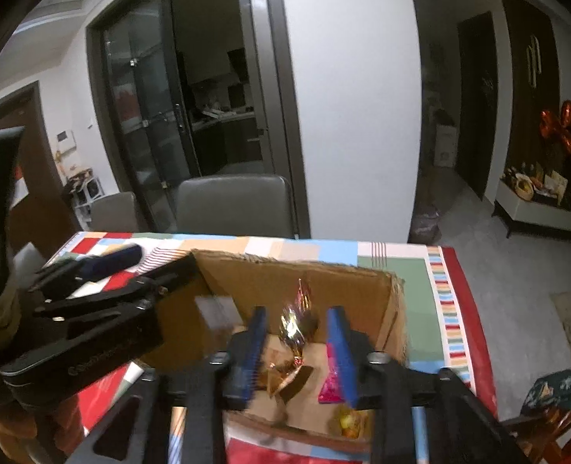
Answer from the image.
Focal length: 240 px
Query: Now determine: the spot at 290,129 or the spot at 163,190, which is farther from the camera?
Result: the spot at 163,190
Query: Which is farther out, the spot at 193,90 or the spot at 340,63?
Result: the spot at 193,90
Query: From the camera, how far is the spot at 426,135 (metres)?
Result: 2.58m
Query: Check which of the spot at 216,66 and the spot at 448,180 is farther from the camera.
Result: the spot at 216,66
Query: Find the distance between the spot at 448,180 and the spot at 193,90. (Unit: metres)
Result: 3.82m
